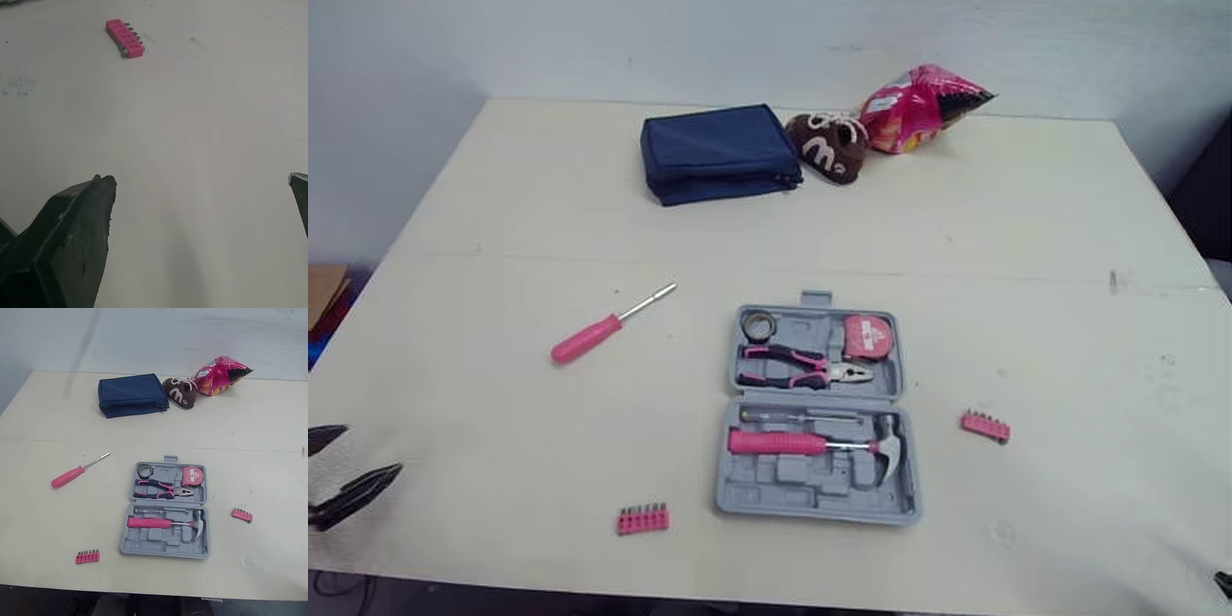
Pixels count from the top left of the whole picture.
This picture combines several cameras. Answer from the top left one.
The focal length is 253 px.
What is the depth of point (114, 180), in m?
0.104
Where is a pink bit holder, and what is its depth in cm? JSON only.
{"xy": [124, 38], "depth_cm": 23.4}
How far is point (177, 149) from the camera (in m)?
0.189
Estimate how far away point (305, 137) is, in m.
0.237
